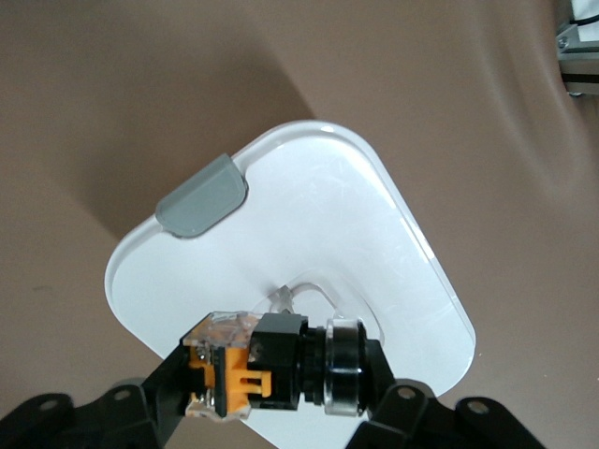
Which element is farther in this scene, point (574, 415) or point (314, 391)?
point (574, 415)

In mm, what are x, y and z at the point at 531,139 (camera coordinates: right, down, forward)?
(282, -109, 444)

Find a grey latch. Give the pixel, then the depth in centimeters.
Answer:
[201,195], 24.4 centimeters

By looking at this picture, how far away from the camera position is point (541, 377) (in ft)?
2.14

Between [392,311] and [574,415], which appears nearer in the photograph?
[392,311]

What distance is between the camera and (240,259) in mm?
274

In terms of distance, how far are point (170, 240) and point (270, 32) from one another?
9.10 inches

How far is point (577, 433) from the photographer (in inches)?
29.63

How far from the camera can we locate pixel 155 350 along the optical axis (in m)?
0.30

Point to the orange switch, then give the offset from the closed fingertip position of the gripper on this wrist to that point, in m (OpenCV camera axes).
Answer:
(267,366), offset (-0.002, -0.014, -0.038)

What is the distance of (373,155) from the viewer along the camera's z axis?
0.869 feet

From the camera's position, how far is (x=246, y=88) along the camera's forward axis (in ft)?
1.21

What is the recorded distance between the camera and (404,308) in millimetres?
325

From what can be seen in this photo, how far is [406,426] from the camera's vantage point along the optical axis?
3.69 inches

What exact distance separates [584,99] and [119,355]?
659 mm

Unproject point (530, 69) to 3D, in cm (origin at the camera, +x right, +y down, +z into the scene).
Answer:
(25.7, -18.0, 40.6)

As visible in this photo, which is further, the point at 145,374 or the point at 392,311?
the point at 145,374

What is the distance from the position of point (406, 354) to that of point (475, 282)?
24.0 centimetres

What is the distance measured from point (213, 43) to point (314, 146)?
184mm
